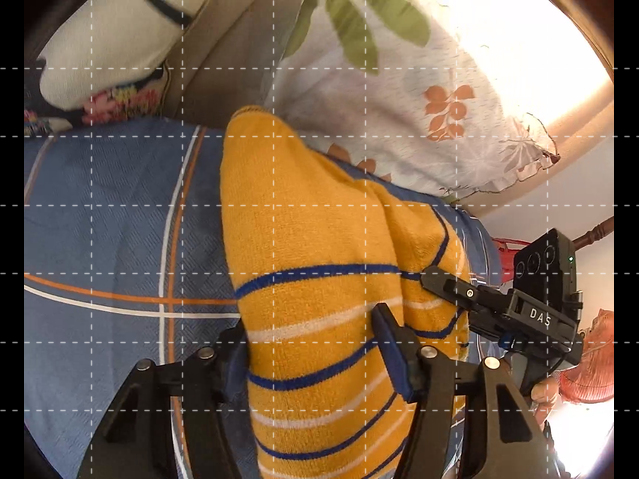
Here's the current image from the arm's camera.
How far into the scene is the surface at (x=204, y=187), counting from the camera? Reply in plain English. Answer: 16.6 centimetres, roughly.
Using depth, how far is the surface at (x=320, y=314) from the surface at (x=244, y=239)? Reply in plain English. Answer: Straight line: 5.1 centimetres.
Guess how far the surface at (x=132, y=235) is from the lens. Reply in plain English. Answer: The camera is 12.4 centimetres from the surface at (x=132, y=235).
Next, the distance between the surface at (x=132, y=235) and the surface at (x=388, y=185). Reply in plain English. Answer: Somewhere around 30.9 centimetres.
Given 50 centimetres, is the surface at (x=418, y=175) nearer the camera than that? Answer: Yes.
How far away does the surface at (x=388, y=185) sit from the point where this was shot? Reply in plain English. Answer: Roughly 30.7 centimetres from the viewpoint.
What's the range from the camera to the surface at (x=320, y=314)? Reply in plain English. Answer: The camera is 10.1 centimetres from the surface at (x=320, y=314).
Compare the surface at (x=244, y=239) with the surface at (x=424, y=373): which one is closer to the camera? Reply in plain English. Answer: Looks like the surface at (x=424, y=373).
